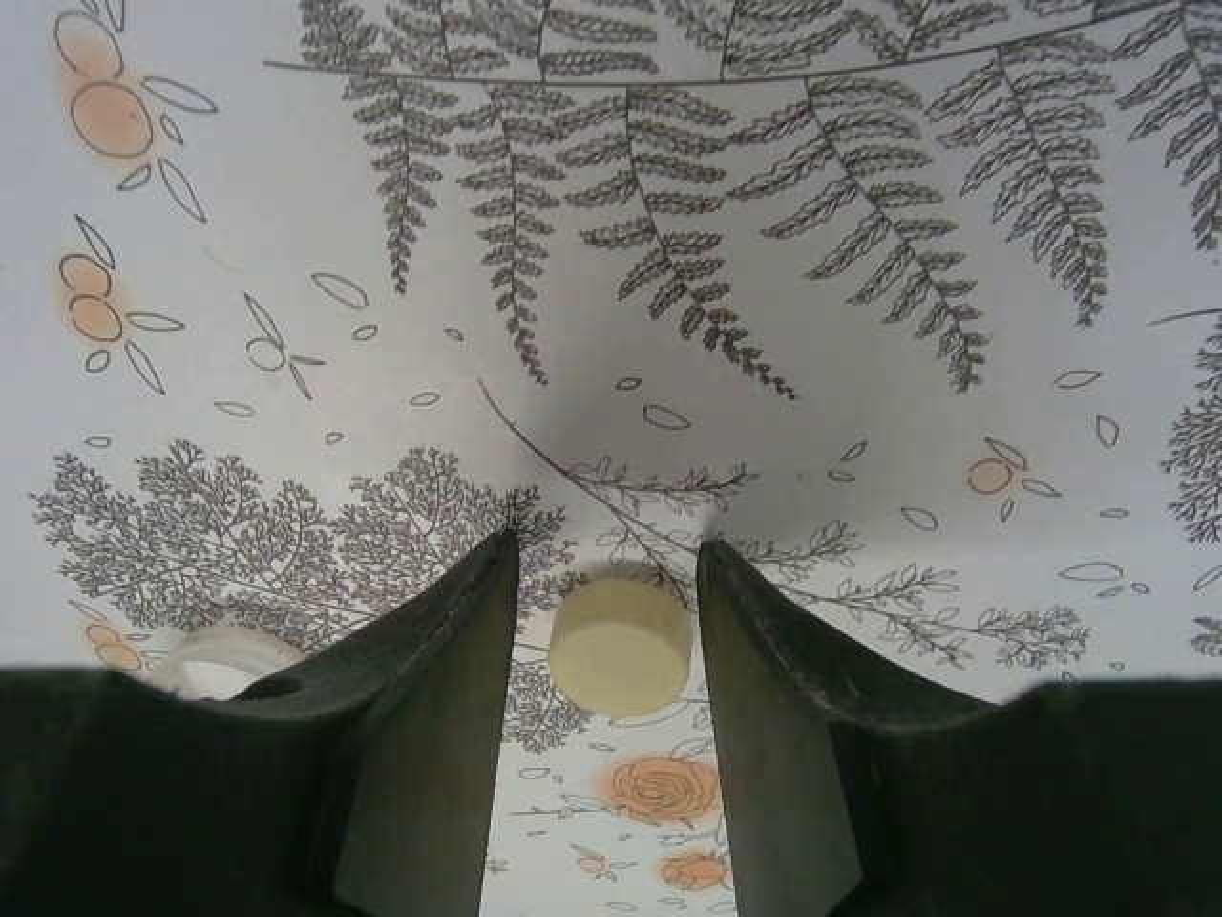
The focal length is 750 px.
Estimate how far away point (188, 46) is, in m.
0.11
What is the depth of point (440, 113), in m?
0.11
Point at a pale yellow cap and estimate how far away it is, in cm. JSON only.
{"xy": [621, 648], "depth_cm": 15.1}
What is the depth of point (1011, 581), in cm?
14.6
